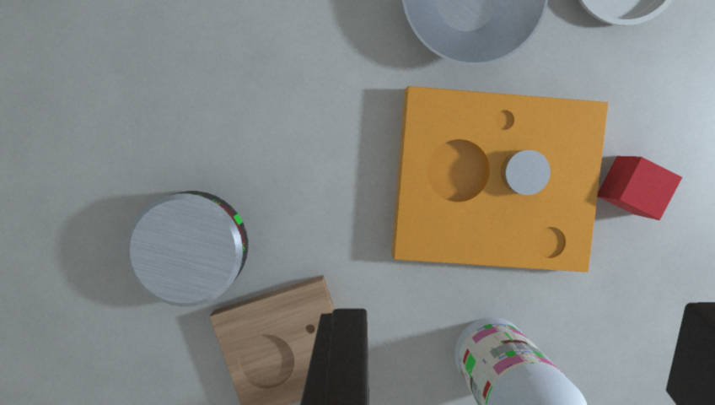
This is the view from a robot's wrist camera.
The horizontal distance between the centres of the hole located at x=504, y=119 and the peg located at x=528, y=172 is 4 centimeters.
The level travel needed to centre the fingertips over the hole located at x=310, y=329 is 11 centimeters.
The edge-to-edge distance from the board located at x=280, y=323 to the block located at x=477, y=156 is 6 centimeters.
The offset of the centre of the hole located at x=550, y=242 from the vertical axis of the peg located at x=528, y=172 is 6 centimeters.
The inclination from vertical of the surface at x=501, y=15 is 46°.
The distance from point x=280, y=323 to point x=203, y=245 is 9 centimeters.
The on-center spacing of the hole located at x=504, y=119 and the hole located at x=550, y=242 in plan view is 10 centimeters.
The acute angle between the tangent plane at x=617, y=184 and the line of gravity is 0°.
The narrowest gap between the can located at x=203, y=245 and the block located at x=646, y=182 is 28 centimeters.
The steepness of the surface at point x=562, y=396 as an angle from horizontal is 62°.
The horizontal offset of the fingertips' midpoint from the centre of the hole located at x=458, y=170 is 6 centimeters.
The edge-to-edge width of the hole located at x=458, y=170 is 5 centimeters.
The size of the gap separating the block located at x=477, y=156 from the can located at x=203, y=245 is 11 centimeters.
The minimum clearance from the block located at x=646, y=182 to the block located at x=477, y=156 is 1 centimeter.
